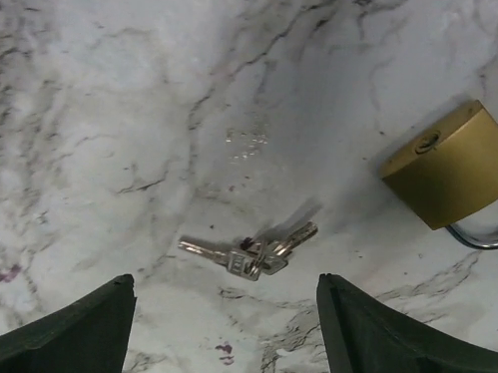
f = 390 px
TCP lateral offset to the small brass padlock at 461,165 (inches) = right: 3.0
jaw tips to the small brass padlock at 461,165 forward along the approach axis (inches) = 0.7
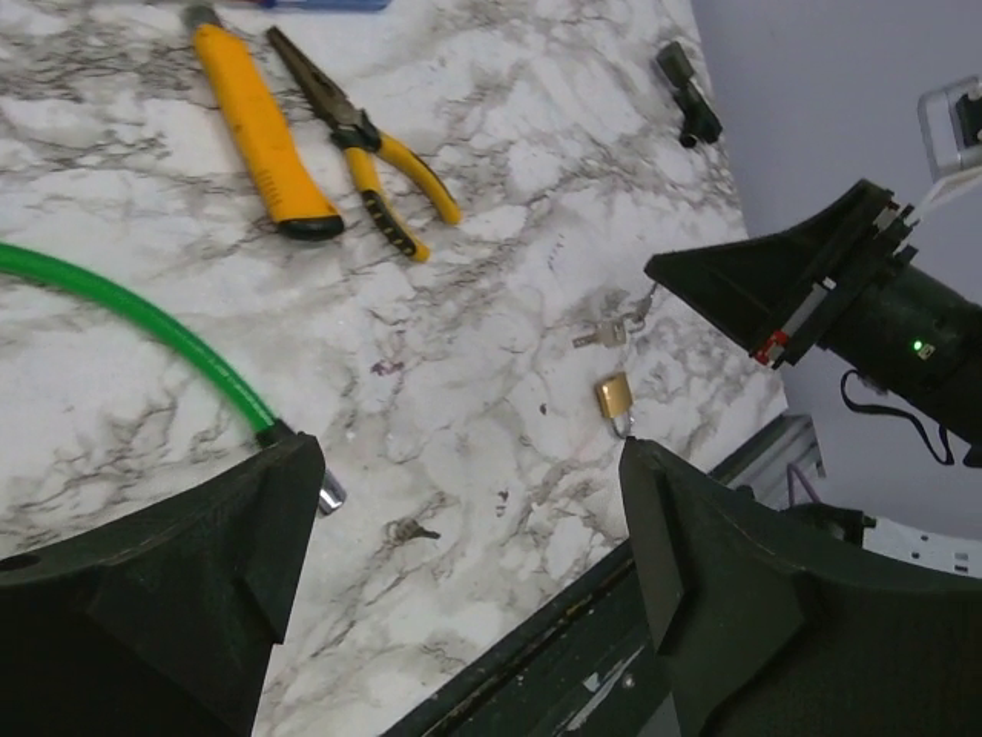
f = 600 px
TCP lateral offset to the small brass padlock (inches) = right: 4.4
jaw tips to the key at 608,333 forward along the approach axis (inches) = 11.7
